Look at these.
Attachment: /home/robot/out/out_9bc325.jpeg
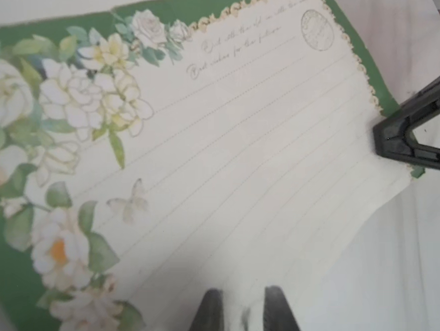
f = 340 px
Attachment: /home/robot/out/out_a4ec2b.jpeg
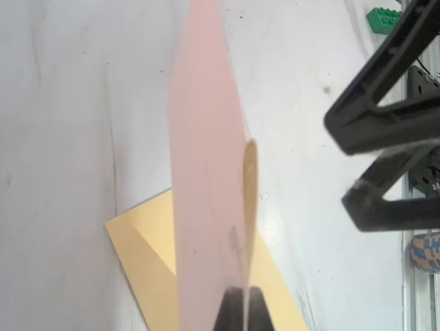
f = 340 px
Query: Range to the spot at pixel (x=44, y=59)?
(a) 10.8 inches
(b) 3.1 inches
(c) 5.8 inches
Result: a
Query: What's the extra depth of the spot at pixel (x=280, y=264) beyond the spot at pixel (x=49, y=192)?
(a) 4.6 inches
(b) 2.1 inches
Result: b
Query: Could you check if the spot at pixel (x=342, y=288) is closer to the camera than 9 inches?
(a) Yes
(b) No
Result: b
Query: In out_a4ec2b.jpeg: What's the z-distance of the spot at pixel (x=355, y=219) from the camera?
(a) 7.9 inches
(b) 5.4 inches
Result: b
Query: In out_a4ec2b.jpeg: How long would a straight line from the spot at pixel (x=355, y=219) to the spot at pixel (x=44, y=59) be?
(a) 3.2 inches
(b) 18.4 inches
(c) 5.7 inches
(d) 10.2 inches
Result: d
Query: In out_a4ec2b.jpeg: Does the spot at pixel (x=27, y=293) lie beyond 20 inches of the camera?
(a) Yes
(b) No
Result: b
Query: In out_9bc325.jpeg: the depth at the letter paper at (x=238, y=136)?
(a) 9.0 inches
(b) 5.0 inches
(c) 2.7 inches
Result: b
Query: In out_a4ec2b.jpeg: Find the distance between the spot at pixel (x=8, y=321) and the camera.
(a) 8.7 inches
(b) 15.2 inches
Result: a
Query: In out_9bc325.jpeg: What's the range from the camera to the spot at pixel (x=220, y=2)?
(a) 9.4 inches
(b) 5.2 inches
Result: b
